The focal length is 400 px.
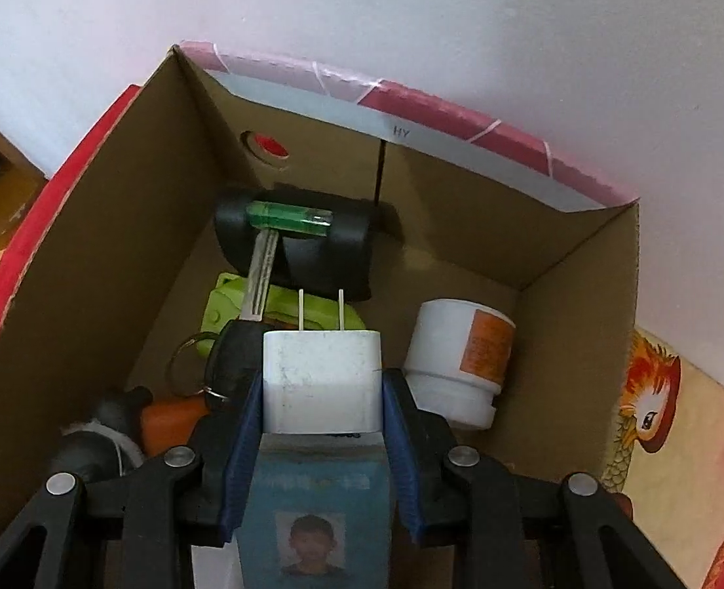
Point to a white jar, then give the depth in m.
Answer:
(459, 368), 0.145 m

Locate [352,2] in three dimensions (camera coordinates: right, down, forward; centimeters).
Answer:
(-0.1, -9.7, 11.0)

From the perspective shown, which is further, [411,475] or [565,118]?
[565,118]

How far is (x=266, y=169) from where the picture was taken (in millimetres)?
166

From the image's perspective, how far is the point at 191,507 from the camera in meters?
0.06

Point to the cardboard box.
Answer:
[574, 296]

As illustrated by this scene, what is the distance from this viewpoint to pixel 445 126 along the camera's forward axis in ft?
0.38

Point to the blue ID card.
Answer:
[315,532]

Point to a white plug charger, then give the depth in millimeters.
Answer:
[322, 378], 115 millimeters

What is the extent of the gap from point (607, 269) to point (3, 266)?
12.84 inches

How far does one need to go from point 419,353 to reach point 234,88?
0.395ft

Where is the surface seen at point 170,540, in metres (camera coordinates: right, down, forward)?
(-0.030, 0.041, 0.051)

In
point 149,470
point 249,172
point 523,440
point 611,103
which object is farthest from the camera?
point 249,172

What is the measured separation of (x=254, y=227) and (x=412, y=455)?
0.341 feet

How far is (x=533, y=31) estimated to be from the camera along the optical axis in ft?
0.30

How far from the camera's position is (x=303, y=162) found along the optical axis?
0.15m

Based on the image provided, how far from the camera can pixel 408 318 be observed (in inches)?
7.19

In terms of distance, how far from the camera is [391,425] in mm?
102

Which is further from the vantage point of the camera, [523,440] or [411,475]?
[523,440]

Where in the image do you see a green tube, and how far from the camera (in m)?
(287, 217), 0.145 m

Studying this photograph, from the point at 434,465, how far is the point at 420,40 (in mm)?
125

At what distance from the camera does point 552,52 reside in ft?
0.31
